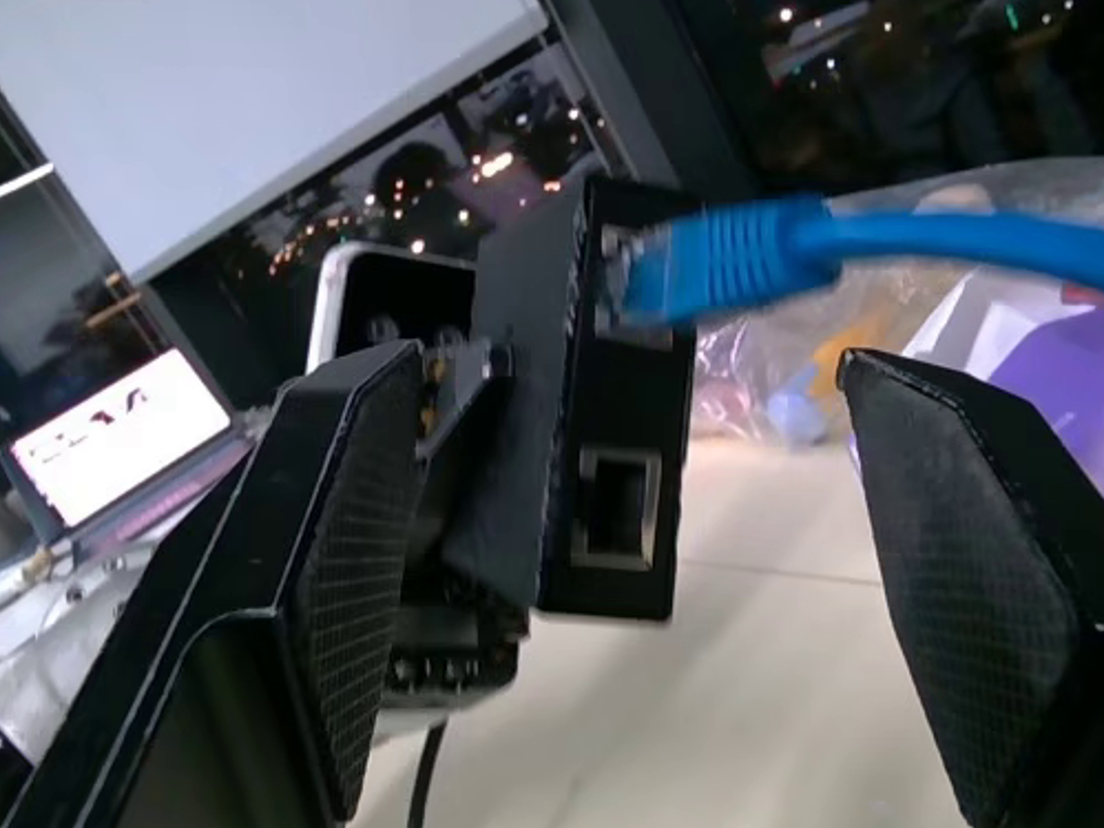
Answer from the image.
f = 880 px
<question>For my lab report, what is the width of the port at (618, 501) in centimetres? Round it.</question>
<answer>1 centimetre</answer>
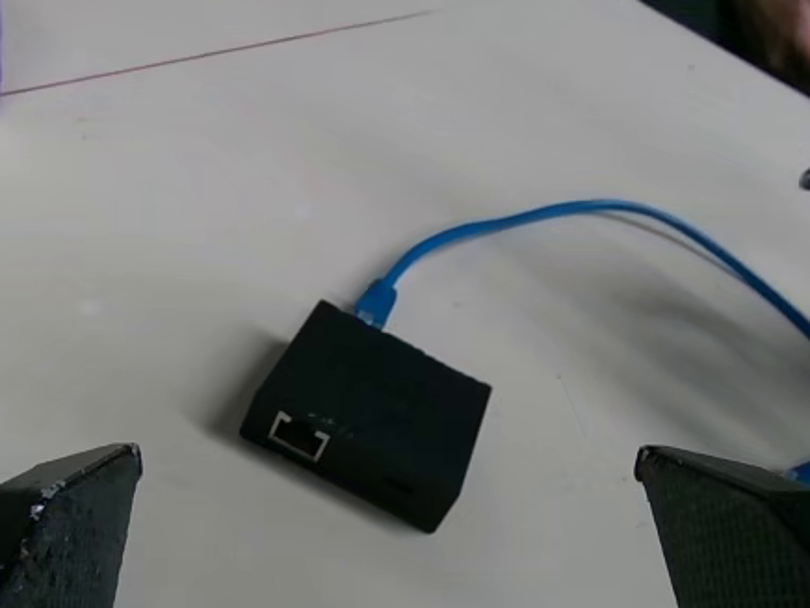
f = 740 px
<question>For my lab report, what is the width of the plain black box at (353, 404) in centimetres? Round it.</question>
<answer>5 centimetres</answer>
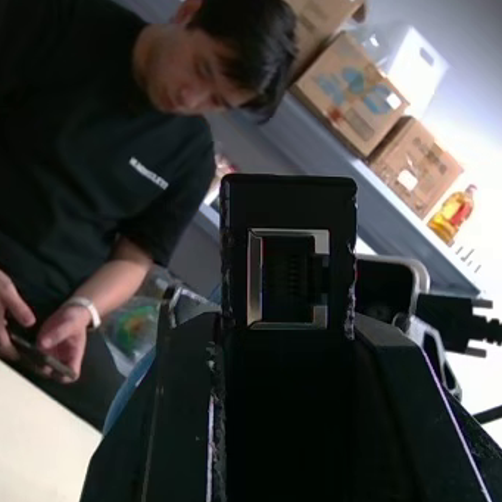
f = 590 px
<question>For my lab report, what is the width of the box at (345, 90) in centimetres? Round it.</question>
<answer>25 centimetres</answer>
